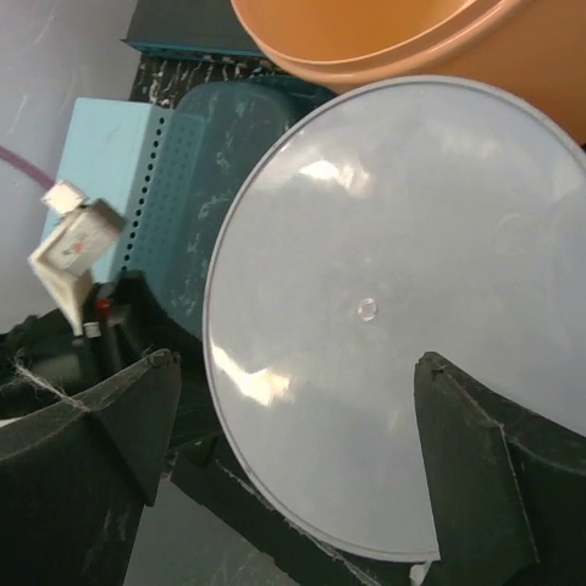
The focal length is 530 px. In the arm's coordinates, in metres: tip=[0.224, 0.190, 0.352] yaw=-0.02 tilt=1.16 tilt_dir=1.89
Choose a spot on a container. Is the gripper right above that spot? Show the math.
Container: pixel (562, 51)
Spot straight below the gripper: (407, 368)
Error right in the picture: about 0.049 m
Error up in the picture: about 0.169 m
Picture right, in the arm's axes = (cos(yaw), sin(yaw)) = (cos(-0.02), sin(-0.02)) = (1.000, -0.020)
Picture up, in the arm's axes = (-sin(yaw), cos(yaw)) = (0.020, 1.000)
Move = error right * picture right + error up * picture up = 0.049 * (1.000, -0.020) + 0.169 * (0.020, 1.000) = (0.052, 0.168) m
Goal = tip + move = (0.224, 0.190) + (0.052, 0.168) = (0.276, 0.358) m
Length of the move = sqrt(0.052^2 + 0.168^2) = 0.176 m
Lined up (within 0.02 m)? 0.176 >= 0.02, so no
